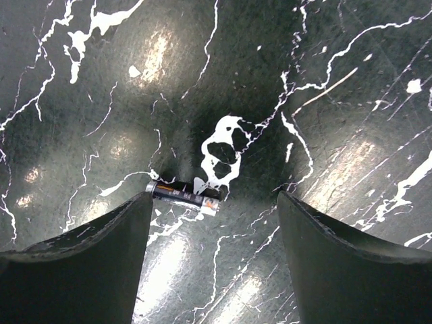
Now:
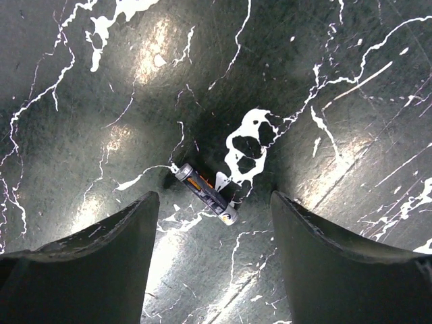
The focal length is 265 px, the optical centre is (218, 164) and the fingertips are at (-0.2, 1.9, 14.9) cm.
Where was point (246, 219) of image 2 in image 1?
[225, 223]
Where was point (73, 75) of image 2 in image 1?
[54, 87]
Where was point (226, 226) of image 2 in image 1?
[206, 230]
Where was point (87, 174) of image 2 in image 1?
[71, 181]
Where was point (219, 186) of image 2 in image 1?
[197, 191]
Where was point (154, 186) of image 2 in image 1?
[135, 192]
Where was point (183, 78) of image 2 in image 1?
[157, 88]
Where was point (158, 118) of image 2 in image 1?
[135, 126]
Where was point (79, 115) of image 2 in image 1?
[61, 125]
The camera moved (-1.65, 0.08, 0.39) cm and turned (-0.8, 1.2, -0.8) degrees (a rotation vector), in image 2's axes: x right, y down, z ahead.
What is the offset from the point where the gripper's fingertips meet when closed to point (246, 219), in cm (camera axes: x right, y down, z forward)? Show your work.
Same point in image 1: (225, 223)
Lens distortion: small
Corrected for the turn = (225, 223) rotated by (0.8, -1.2, 0.8) degrees = (219, 219)
Disparity in x = 219 - 246 = -27 px
Pixels from centre = 219 - 218 = 1 px
Depth = (focal length * move right - pixels from centre * move ahead) / disparity = (265 * (-1.65) - 1 * 0.39) / (-27) = (-437.25 - 0.39) / (-27) = -437.64 / (-27) = 16.2 cm
Right of the camera = (x - centre x) * depth / focal length = (246 - 218) * 16.2 / 265 = 1.7 cm
Down from the camera = (y - centre y) * depth / focal length = (219 - 164) * 16.2 / 265 = 3.4 cm
From the fingertips = (right, down, depth) - fingertips = (1.7, 3.4, 16.2) - (-0.2, 1.9, 14.9) = (1.9, 1.5, 1.3) cm
If I closed now, would that point be between the fingertips? no
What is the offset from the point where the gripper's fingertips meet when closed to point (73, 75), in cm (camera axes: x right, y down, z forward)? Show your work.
Same point in image 1: (54, 87)
Lens distortion: small
Corrected for the turn = (54, 87) rotated by (0.8, -1.2, 0.8) degrees = (47, 80)
Disparity in x = 47 - 73 = -26 px
Pixels from centre = 47 - 218 = -171 px
Depth = (focal length * move right - pixels from centre * move ahead) / disparity = (265 * (-1.65) - (-171) * 0.39) / (-26) = (-437.25 - (-66.69)) / (-26) = -370.56 / (-26) = 14.3 cm
Right of the camera = (x - centre x) * depth / focal length = (73 - 218) * 14.3 / 265 = -7.8 cm
Down from the camera = (y - centre y) * depth / focal length = (75 - 164) * 14.3 / 265 = -4.8 cm
From the fingertips = (right, down, depth) - fingertips = (-7.8, -4.8, 14.3) - (-0.2, 1.9, 14.9) = (-7.6, -6.7, -0.6) cm
If I closed now, would that point be between the fingertips? no
